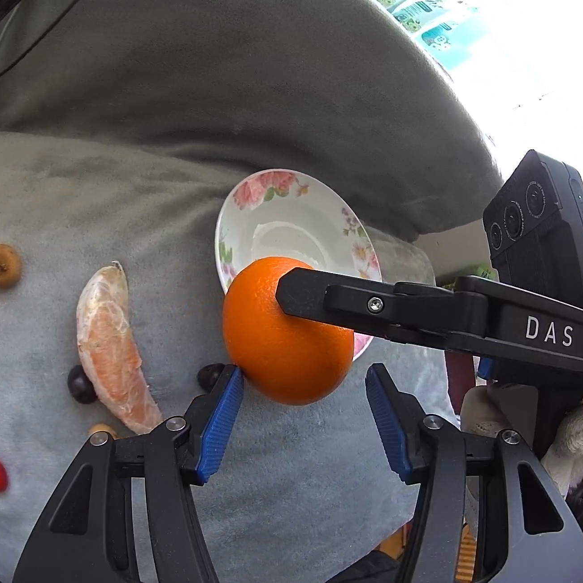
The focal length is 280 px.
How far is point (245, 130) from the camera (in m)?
0.214
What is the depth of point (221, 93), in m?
0.170
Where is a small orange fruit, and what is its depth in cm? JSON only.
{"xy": [295, 361], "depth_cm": 11.0}
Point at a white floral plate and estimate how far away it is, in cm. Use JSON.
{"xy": [283, 213], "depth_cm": 24.6}
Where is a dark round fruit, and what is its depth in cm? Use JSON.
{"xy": [208, 375], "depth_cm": 16.7}
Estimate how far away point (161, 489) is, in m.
0.047
